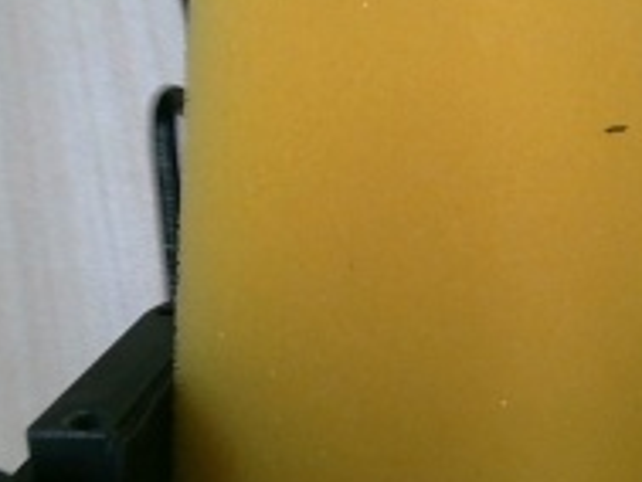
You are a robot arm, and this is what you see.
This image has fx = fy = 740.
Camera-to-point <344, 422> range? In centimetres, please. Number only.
6.3
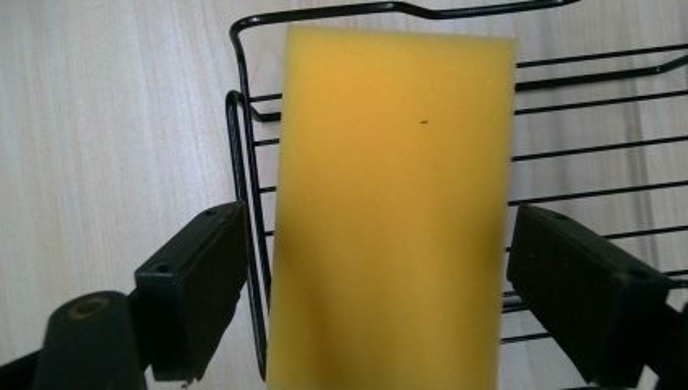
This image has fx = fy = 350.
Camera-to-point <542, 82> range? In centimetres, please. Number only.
17.0
